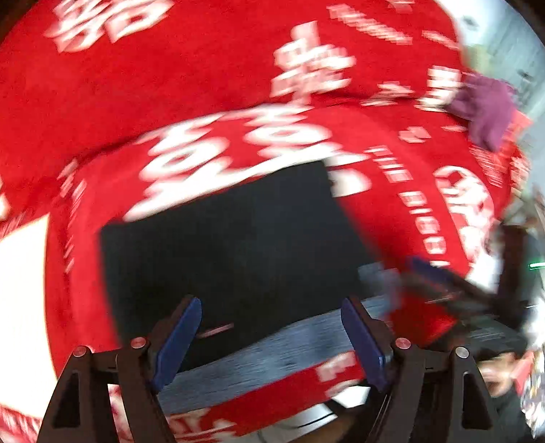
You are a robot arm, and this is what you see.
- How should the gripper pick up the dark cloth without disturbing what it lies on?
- Pinch only a fold of the dark cloth and lift it slowly, without catching the fabric underneath.
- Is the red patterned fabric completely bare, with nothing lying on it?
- No, dark cloth lies on it.
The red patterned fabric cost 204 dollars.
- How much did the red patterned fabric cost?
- The red patterned fabric cost 204 dollars.
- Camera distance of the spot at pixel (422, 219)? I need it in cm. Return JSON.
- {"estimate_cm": 33.7}
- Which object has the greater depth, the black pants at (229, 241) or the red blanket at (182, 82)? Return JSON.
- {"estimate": "red blanket"}
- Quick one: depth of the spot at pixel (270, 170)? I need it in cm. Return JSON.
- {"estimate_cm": 33.8}
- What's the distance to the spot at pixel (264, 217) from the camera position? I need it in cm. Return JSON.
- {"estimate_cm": 27.9}
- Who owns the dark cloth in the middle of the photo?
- Can't tell from the photo.
